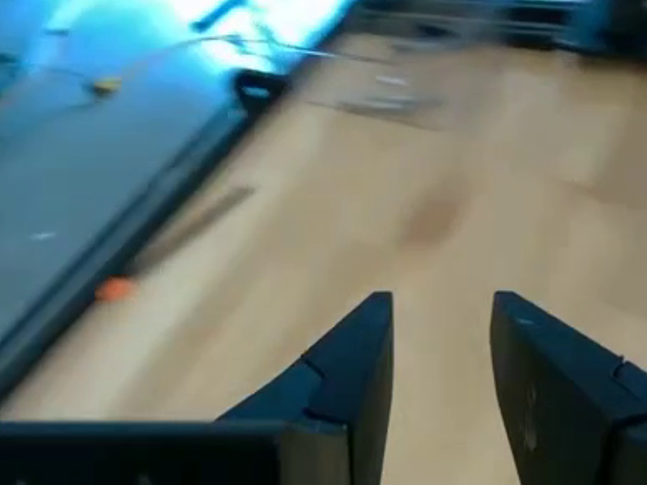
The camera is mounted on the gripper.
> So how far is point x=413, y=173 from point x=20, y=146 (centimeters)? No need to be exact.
268
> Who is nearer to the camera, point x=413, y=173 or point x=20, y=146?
point x=413, y=173
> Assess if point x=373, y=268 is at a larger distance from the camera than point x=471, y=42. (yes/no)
no
